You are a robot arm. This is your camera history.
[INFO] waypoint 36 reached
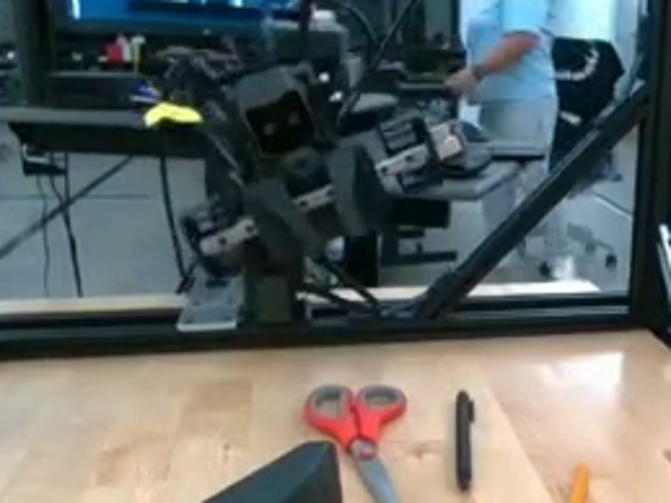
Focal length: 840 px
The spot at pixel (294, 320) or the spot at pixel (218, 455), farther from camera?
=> the spot at pixel (294, 320)
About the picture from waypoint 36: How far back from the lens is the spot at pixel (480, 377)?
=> 0.685m
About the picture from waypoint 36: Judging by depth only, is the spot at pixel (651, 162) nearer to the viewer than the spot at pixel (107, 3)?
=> yes
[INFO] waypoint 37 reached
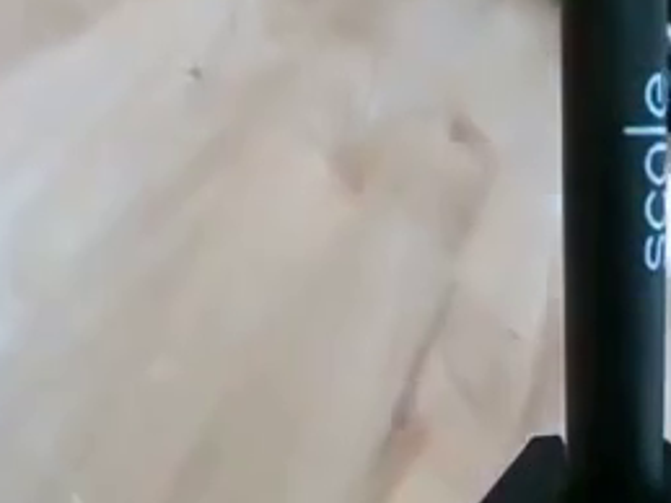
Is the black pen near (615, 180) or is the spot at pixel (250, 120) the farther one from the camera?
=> the spot at pixel (250, 120)
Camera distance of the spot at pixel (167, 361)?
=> 0.223m
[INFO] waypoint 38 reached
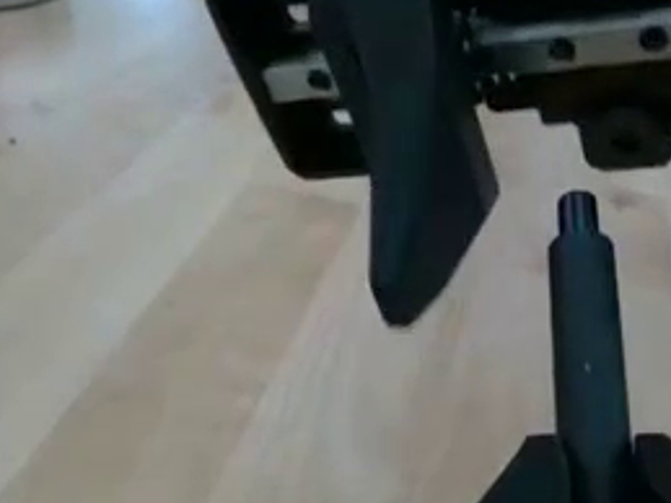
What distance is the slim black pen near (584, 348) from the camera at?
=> 0.104m
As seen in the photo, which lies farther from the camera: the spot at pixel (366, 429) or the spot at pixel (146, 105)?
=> the spot at pixel (146, 105)
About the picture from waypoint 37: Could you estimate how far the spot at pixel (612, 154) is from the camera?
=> 0.077m
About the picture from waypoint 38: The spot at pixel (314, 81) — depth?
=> 0.216m
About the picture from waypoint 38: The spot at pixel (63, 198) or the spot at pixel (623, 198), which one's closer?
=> the spot at pixel (63, 198)
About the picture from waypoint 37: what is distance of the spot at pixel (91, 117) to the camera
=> 0.251m
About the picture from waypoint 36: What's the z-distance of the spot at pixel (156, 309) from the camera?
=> 0.826m
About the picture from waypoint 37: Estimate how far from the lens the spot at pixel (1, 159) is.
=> 0.227m
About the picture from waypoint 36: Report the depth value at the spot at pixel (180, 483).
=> 0.542m
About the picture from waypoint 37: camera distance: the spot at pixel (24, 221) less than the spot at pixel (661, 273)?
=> no
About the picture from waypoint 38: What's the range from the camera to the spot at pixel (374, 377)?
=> 0.271m
